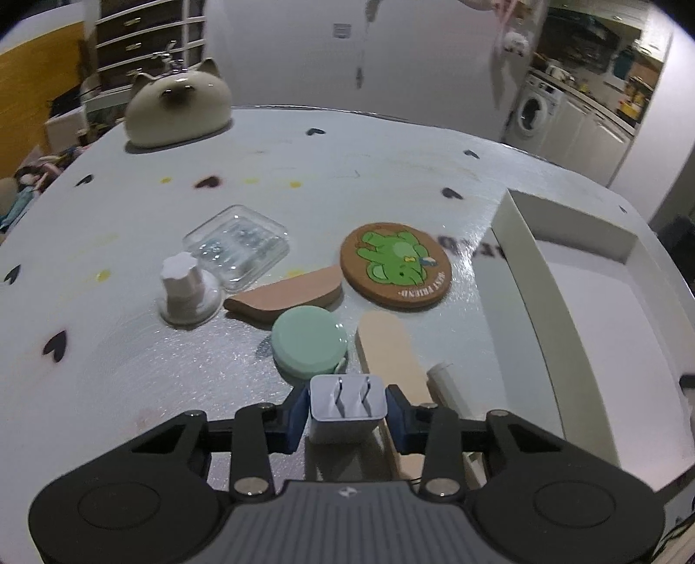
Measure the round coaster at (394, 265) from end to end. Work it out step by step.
Real size ≈ 9.6 cm
Edge pixels: (340, 257), (451, 273)
Size in the image = √((451 − 340)² + (273 − 257)²) = 112 px
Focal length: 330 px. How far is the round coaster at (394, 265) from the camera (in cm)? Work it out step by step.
Distance = focal length × real size / size in the image = 330 × 9.6 / 112 = 28.3 cm
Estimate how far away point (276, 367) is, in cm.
20.6
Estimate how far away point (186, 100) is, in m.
0.33
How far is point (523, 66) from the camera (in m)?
0.76
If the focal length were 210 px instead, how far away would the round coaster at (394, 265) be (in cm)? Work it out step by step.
Distance = focal length × real size / size in the image = 210 × 9.6 / 112 = 18.0 cm
